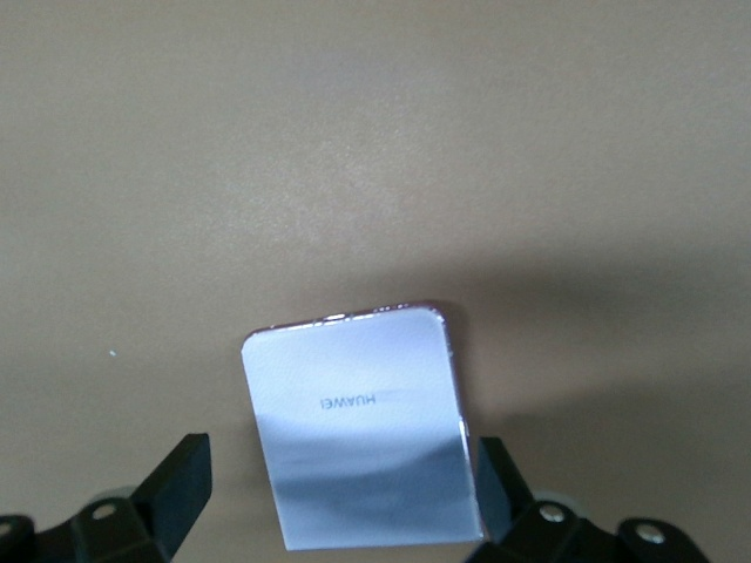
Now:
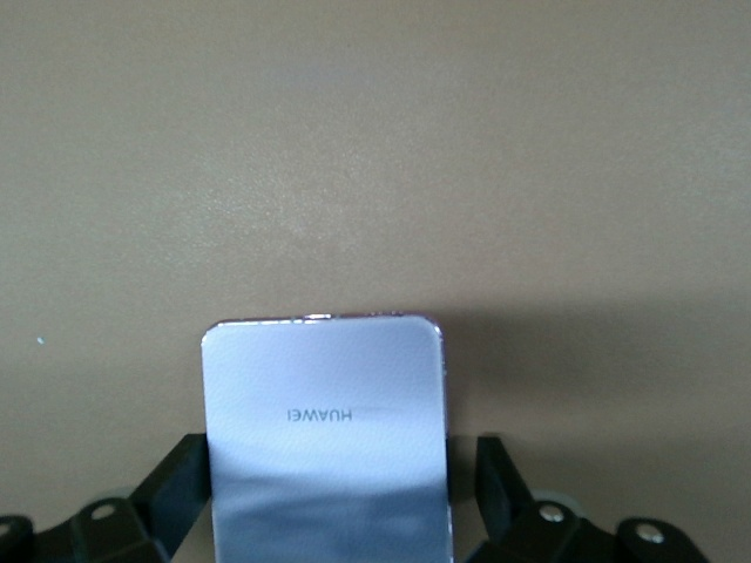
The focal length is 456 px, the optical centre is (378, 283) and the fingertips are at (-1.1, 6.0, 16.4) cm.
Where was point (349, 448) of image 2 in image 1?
[377, 427]
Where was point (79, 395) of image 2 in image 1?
[149, 396]
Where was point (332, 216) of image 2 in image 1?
[343, 223]
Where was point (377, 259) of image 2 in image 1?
[386, 258]
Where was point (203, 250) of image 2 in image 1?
[235, 264]
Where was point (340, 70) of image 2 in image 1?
[336, 89]
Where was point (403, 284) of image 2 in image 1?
[412, 278]
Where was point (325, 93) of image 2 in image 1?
[324, 111]
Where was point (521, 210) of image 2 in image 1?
[514, 200]
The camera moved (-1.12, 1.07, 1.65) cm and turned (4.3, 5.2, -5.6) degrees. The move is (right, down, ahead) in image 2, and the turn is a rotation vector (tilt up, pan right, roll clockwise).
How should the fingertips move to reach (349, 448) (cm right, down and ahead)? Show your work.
In image 1: (377, 427)
Lens distortion: small
Without the rotation = (377, 427) rotated by (-4.3, -5.2, 5.6) degrees = (319, 464)
Shift in x = 319 - 349 = -30 px
Pixels from centre = 319 - 378 = -59 px
Depth = (focal length * move right - pixels from centre * move ahead) / shift = (456 * (-1.12) - (-59) * 1.65) / (-30) = (-510.72 - (-97.35)) / (-30) = -413.37 / (-30) = 13.8 cm
Right of the camera = (x - centre x) * depth / focal length = (349 - 378) * 13.8 / 456 = -0.9 cm
Down from the camera = (y - centre y) * depth / focal length = (448 - 283) * 13.8 / 456 = 5.0 cm
Offset = (right, down, depth) - fingertips = (-0.9, 5.0, 13.8) - (-1.1, 6.0, 16.4) = (0.2, -1.0, -2.6) cm
Between the fingers? maybe
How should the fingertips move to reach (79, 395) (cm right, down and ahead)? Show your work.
In image 1: (149, 396)
Lens distortion: small
Without the rotation = (149, 396) rotated by (-4.3, -5.2, 5.6) degrees = (76, 413)
Shift in y = 413 - 395 = 18 px
Pixels from centre = 413 - 283 = 130 px
Depth = (focal length * move down - pixels from centre * move ahead) / shift = (456 * 1.07 - 130 * 1.65) / 18 = (487.92 - 214.5) / 18 = 273.42 / 18 = 15.2 cm
Right of the camera = (x - centre x) * depth / focal length = (79 - 378) * 15.2 / 456 = -10.0 cm
Down from the camera = (y - centre y) * depth / focal length = (395 - 283) * 15.2 / 456 = 3.7 cm
Offset = (right, down, depth) - fingertips = (-10.0, 3.7, 15.2) - (-1.1, 6.0, 16.4) = (-8.9, -2.3, -1.2) cm
Between the fingers? no
